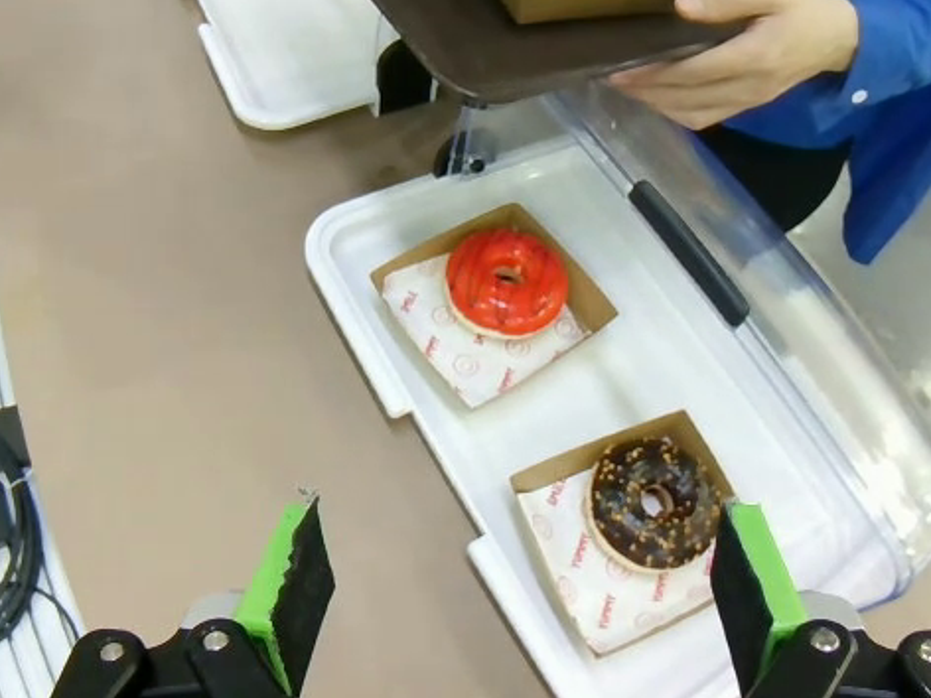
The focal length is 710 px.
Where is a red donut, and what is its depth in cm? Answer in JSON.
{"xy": [507, 279], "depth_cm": 52.6}
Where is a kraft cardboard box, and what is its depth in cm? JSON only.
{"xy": [616, 604], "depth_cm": 43.6}
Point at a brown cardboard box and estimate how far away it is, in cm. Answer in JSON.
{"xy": [529, 6], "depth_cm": 39.9}
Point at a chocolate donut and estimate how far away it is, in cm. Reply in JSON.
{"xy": [651, 493], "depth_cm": 46.5}
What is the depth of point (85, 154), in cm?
56.9
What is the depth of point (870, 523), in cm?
49.4
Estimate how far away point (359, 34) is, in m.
0.696
